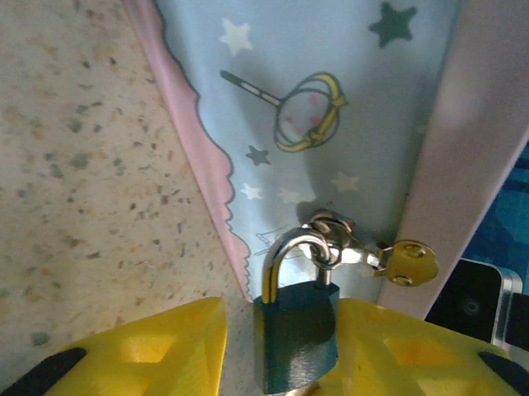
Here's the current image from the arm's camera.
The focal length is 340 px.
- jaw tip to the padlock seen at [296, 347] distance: 0.010 meters
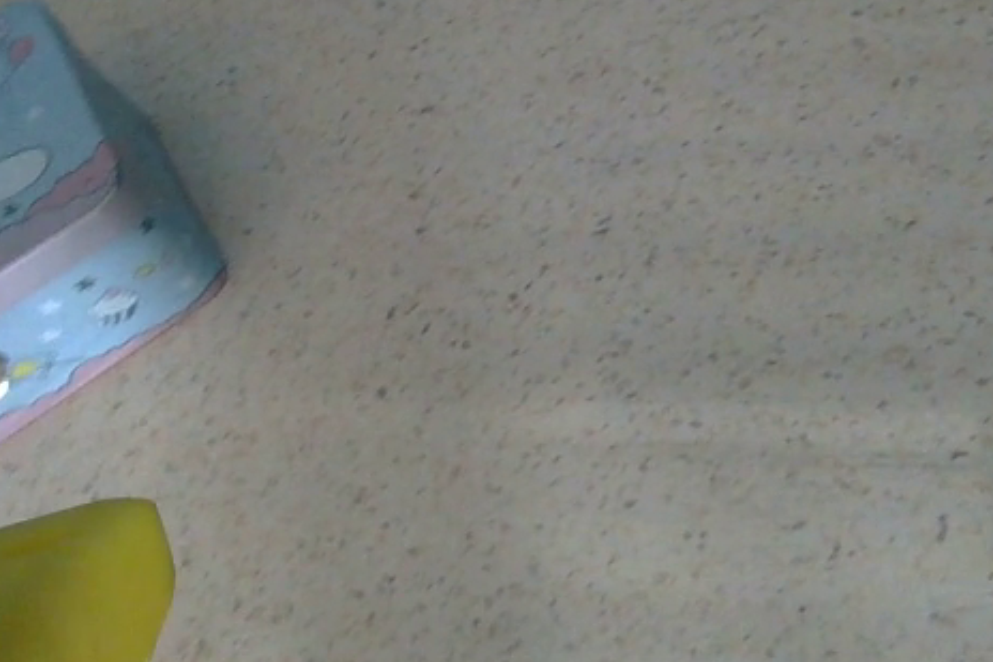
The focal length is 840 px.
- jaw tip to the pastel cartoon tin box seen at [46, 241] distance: 0.251 meters
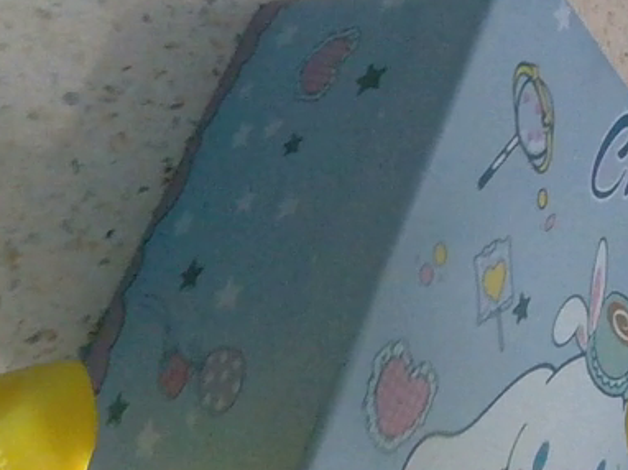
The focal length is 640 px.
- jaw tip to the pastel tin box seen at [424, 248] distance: 0.024 meters
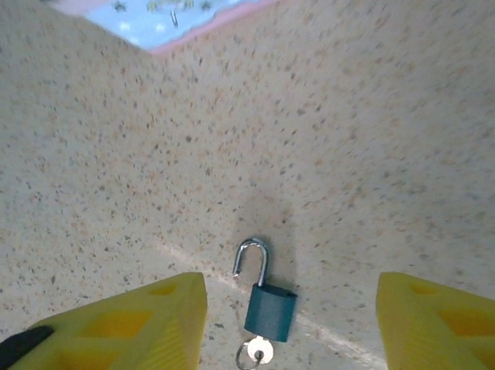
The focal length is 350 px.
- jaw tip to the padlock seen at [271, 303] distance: 0.096 meters
